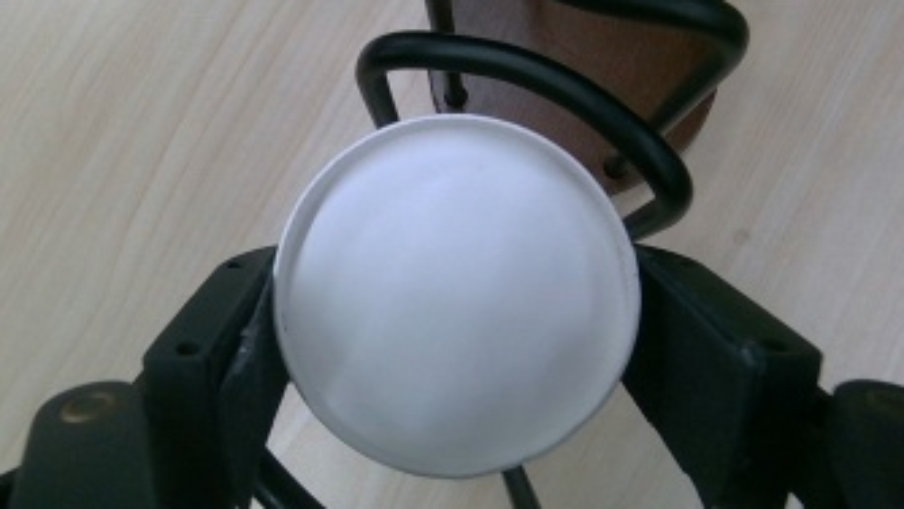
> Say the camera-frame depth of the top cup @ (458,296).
Somewhere near 8.4 cm.
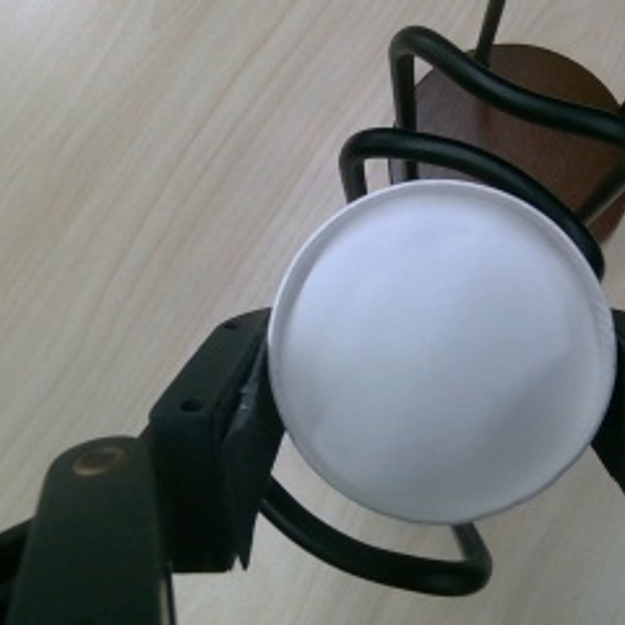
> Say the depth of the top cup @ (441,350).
Somewhere near 8.5 cm.
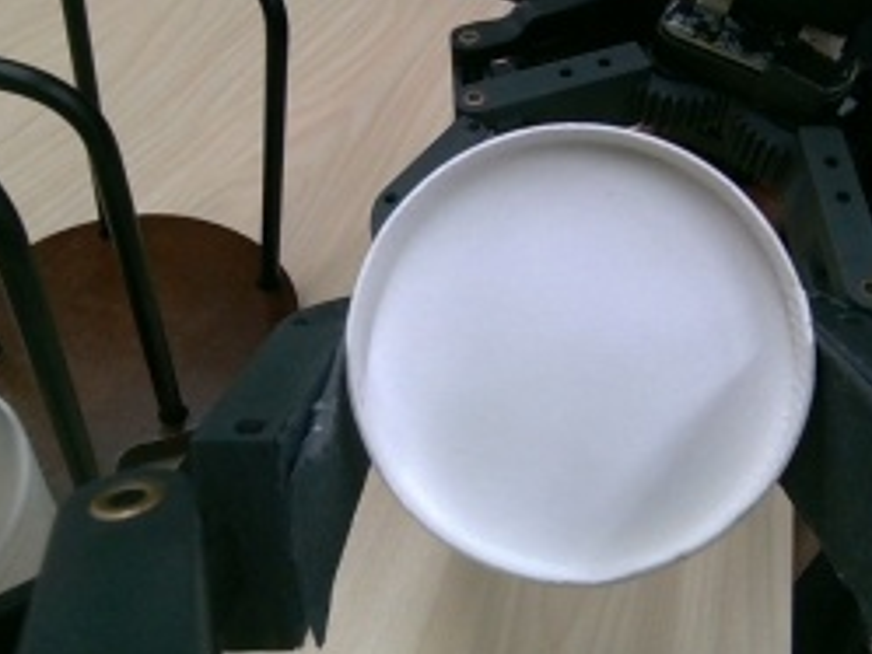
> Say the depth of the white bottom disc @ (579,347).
Somewhere near 8.7 cm.
